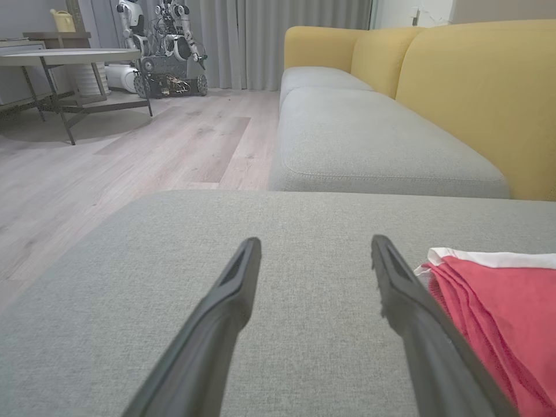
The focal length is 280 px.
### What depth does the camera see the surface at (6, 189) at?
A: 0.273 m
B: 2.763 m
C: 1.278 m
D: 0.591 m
C

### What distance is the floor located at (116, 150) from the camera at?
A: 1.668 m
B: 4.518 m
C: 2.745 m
A

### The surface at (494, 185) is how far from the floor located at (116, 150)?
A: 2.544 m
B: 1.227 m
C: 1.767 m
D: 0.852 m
C

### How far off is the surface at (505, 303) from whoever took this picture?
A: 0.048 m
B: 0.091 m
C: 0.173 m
C

